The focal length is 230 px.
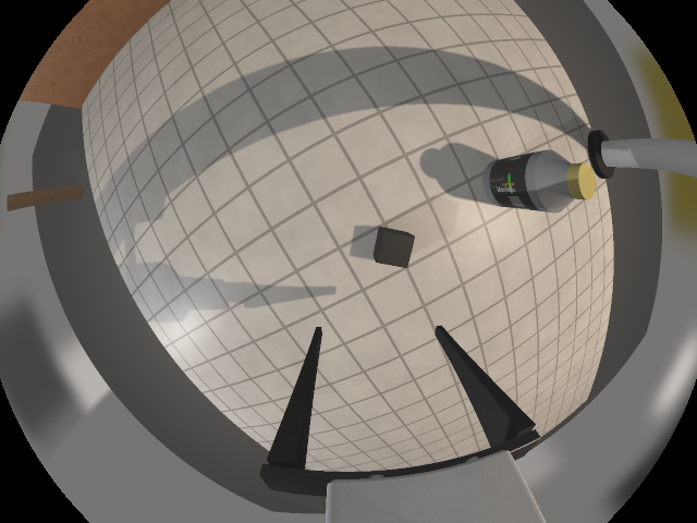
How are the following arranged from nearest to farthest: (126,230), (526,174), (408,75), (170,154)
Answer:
(526,174), (408,75), (170,154), (126,230)

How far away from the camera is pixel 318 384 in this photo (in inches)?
12.01

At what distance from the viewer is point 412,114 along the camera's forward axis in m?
0.212

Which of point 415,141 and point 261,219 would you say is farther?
point 261,219

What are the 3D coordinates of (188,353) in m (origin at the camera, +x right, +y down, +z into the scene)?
(-0.271, 0.157, 0.301)

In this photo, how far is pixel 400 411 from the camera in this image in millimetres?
322

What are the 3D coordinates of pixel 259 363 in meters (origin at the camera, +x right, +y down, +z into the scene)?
(-0.131, 0.150, 0.298)

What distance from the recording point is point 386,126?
0.217m

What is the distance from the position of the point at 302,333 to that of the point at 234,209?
17.6 cm

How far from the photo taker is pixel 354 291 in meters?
0.265

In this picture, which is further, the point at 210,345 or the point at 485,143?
the point at 210,345

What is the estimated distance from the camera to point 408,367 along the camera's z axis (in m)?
0.295

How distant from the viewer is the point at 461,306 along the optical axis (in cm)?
27.0

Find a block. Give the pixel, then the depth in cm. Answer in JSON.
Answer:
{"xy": [393, 247], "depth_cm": 21.8}

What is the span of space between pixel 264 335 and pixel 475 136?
14.53 inches

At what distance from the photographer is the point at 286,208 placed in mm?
242

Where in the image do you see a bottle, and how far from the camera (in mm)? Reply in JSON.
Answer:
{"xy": [538, 182], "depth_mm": 139}

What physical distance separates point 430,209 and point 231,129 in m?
0.253
